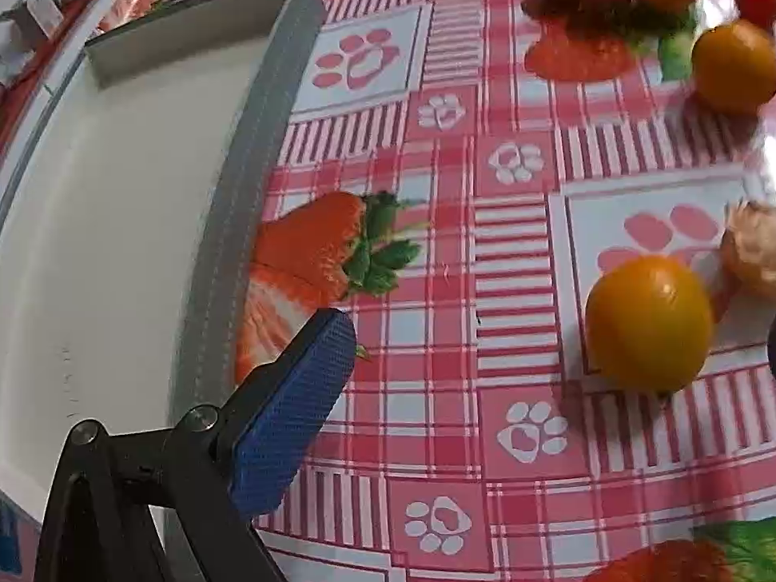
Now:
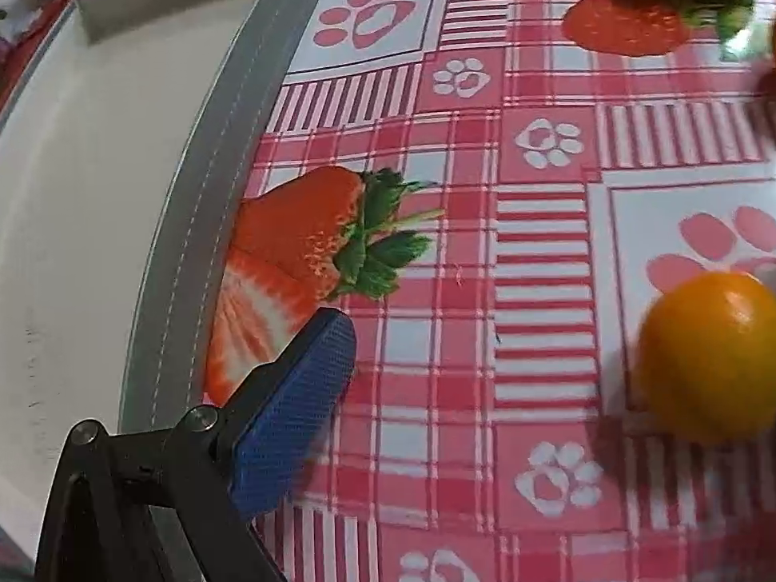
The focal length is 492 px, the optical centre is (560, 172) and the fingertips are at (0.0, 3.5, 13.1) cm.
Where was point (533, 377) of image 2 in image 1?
[508, 350]
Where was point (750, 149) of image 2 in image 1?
[686, 156]
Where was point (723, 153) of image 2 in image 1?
[662, 161]
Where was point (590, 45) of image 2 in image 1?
[549, 76]
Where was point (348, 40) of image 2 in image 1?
[343, 82]
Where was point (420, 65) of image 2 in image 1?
[406, 102]
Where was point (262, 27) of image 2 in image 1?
[269, 76]
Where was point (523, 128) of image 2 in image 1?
[494, 151]
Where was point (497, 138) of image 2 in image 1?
[473, 160]
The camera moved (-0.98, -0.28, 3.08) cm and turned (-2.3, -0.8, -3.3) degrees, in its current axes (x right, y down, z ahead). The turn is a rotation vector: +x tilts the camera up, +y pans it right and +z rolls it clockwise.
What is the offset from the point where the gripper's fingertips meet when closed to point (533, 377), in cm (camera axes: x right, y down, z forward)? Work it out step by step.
Match in image 1: (508, 350)
Lens distortion: small
Without the rotation = (508, 350) rotated by (2.3, 0.8, 3.3) degrees = (506, 325)
Shift in y = 325 − 377 = -52 px
Pixels from centre = 325 − 172 = 153 px
Depth = (focal length × move down − pixels from centre × move ahead) / shift = (492 × (-0.28) − 153 × 3.08) / (-52) = (-137.76 − 471.24) / (-52) = -609 / (-52) = 11.7 cm
Right of the camera ≈ -0.7 cm
Down from the camera ≈ 5.2 cm
From the fingertips = (right, down, depth) − fingertips = (-0.7, 5.2, 11.7) − (0.0, 3.5, 13.1) = (-0.7, 1.7, -1.4) cm
If I closed now, would that point be between the fingertips? maybe
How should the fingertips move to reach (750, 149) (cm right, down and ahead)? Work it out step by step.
Match in image 1: (686, 156)
Lens distortion: too large to triangulate
Depth ≈ 14.3 cm
Right of the camera ≈ 5.9 cm
Down from the camera ≈ -0.7 cm
From the fingertips = (right, down, depth) − fingertips = (5.9, -0.7, 14.3) − (0.0, 3.5, 13.1) = (5.9, -4.2, 1.2) cm
If I closed now, would that point be between the fingertips? no
